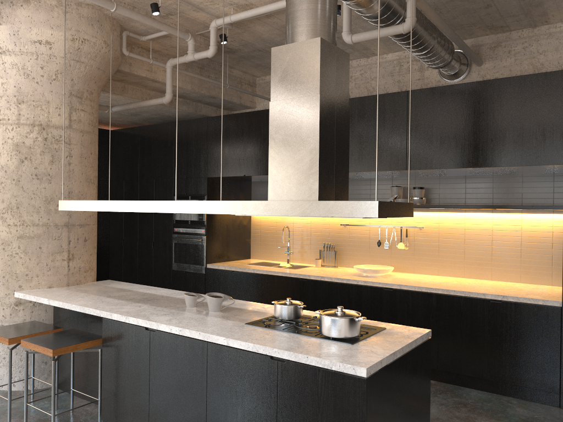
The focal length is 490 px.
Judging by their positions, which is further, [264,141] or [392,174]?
[264,141]

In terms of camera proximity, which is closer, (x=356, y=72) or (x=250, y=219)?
(x=356, y=72)

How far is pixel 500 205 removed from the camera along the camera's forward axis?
5205 millimetres

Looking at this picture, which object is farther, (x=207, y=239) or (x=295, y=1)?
(x=207, y=239)

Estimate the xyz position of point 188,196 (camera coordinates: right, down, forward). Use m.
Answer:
(-1.35, -0.21, 7.07)

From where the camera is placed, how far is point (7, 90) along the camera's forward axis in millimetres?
4573

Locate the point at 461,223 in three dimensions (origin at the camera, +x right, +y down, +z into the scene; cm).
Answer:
(215, 15, 583)

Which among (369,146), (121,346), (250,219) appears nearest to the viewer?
(121,346)

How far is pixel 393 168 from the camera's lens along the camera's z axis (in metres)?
5.25

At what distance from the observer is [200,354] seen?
3089 millimetres

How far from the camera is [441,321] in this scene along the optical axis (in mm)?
4950

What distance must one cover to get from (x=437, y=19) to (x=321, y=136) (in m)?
2.22

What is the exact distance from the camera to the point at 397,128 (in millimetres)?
5230

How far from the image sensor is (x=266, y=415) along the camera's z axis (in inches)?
110

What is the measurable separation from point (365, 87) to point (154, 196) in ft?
11.6

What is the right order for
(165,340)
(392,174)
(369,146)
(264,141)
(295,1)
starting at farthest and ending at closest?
(264,141), (392,174), (369,146), (165,340), (295,1)

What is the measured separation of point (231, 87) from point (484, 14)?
10.4 feet

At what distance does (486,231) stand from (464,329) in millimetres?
1383

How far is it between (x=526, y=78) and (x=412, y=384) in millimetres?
3132

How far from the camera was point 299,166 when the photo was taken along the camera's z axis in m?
3.01

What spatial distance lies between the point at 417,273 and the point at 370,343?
3458mm

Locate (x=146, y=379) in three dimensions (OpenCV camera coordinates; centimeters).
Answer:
(-94, 118, 339)

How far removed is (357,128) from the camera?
551cm
